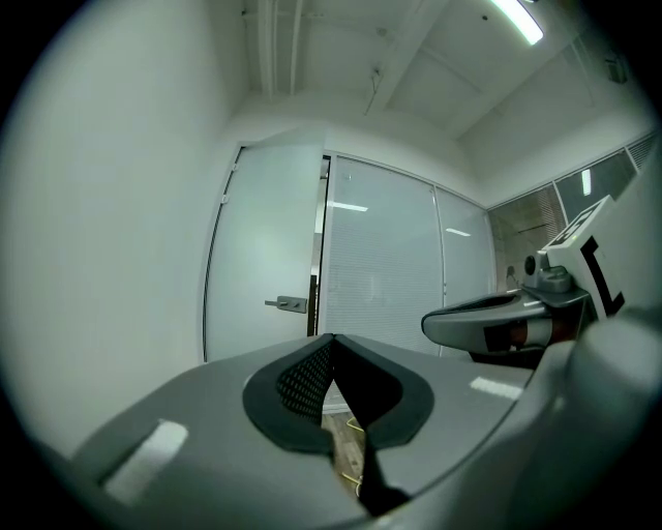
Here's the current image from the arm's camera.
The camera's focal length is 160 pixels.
Query: Which one is closer up, the spot at (x=282, y=173) or the spot at (x=309, y=315)?
1. the spot at (x=309, y=315)
2. the spot at (x=282, y=173)
Result: 2. the spot at (x=282, y=173)
Query: What's the depth of the spot at (x=460, y=171) in this frame?
1. 169 centimetres
2. 106 centimetres
Result: 1. 169 centimetres
Query: Please tell me whether the spot at (x=236, y=251) or the spot at (x=423, y=184) is farther from the camera.
1. the spot at (x=236, y=251)
2. the spot at (x=423, y=184)
Result: 2. the spot at (x=423, y=184)
